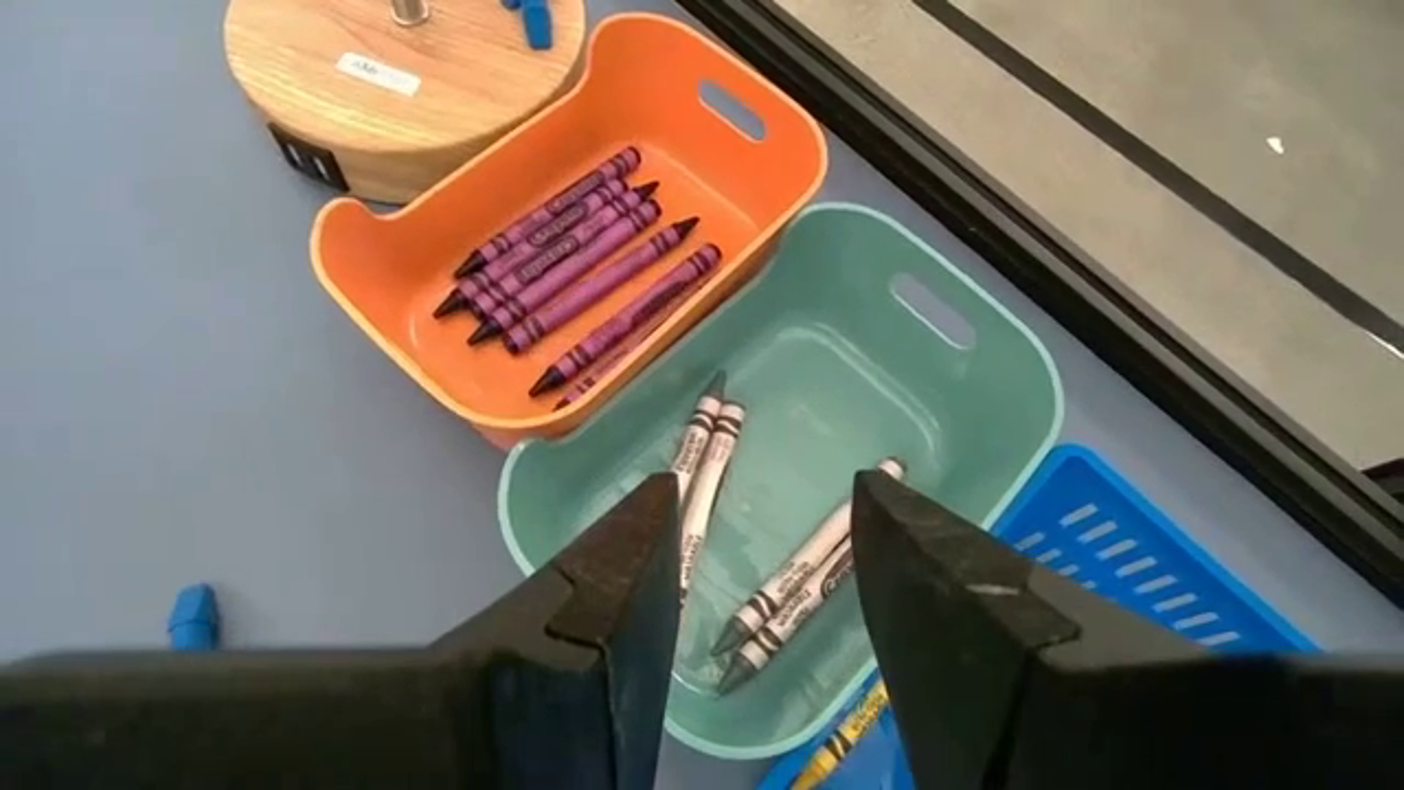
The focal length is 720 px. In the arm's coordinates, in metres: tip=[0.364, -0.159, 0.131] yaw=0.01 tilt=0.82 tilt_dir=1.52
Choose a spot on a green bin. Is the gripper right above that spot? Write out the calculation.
Green bin: at (999, 429)
Where the gripper would land: (707, 633)
Gap right in the picture ≈ 0.094 m
Gap up in the picture ≈ 0.060 m
Picture right, in the arm's axes = (cos(yaw), sin(yaw)) = (cos(0.01), sin(0.01)) = (1.000, 0.010)
Picture up, in the arm's axes = (-sin(yaw), cos(yaw)) = (-0.010, 1.000)
Move = gap right × picture right + gap up × picture up = 0.094 × (1.000, 0.010) + 0.060 × (-0.010, 1.000) = (0.093, 0.061) m
Goal = tip + move = (0.364, -0.159) + (0.093, 0.061) = (0.457, -0.098) m
Length of the move = √(0.093² + 0.061²) = 0.111 m
Lined up (within 0.02 m)? 0.111 ≥ 0.02, so no
